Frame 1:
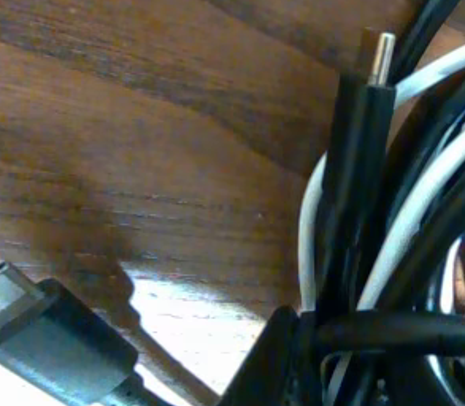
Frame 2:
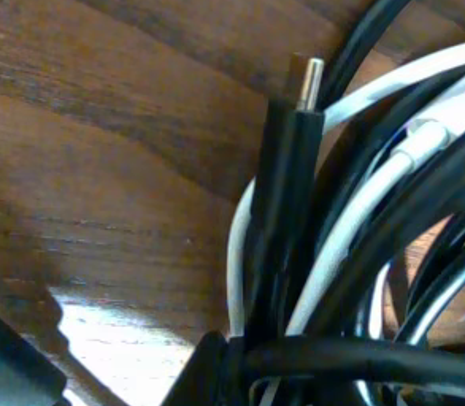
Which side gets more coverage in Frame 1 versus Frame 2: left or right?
left
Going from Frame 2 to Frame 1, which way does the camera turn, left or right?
left
